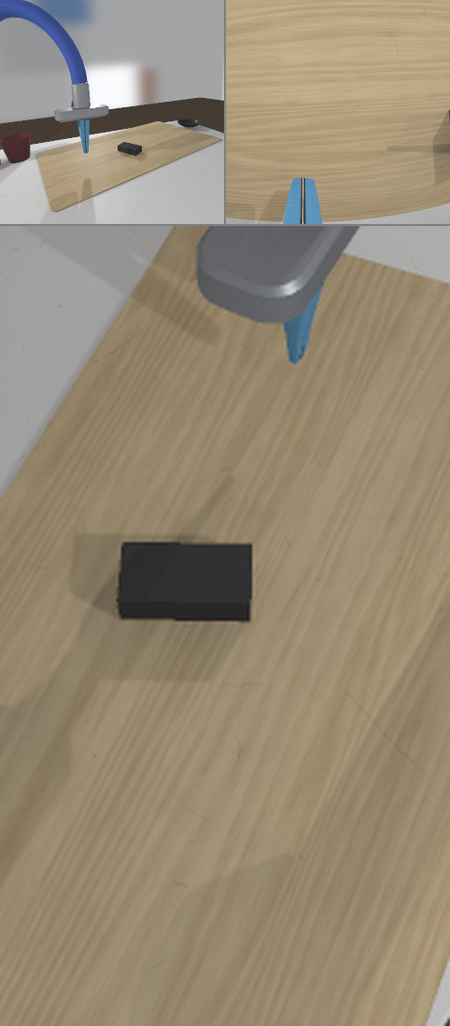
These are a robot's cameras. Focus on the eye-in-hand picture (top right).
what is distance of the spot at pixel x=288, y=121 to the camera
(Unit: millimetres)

Approximately 153 millimetres.

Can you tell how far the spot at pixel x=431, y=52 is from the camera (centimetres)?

Approximately 13.6 centimetres.

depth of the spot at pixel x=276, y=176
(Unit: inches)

Approximately 7.3 inches.

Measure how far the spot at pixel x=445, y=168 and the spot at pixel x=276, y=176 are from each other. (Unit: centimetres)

Approximately 16.8 centimetres.

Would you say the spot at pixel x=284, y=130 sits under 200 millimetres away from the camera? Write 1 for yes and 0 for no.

1

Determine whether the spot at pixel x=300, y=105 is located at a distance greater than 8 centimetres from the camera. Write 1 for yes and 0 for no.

1

